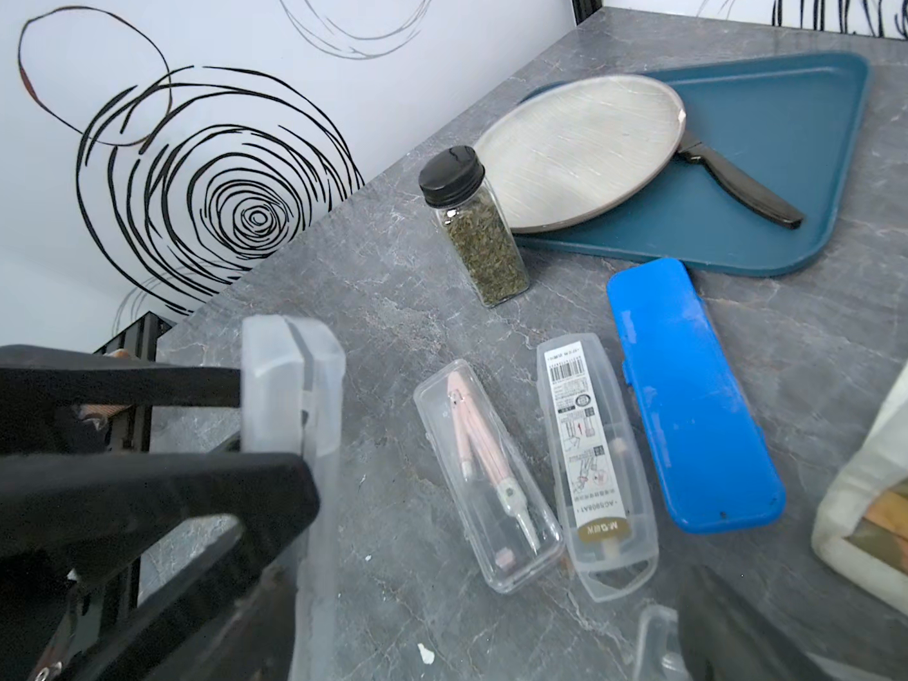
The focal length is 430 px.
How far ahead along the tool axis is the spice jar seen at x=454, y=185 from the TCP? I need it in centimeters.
21.9 cm
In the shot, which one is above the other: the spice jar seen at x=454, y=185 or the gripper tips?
the spice jar seen at x=454, y=185
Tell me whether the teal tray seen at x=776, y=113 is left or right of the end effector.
right
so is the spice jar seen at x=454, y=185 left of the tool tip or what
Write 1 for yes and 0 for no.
1
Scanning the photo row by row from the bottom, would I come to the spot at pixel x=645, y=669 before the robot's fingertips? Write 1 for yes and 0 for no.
1
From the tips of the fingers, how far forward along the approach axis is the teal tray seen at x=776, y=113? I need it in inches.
12.5 in
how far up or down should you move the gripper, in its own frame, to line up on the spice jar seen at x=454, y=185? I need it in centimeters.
up by 4.8 cm
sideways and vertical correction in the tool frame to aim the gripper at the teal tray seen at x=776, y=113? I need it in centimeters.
right by 22.5 cm, then up by 8.6 cm
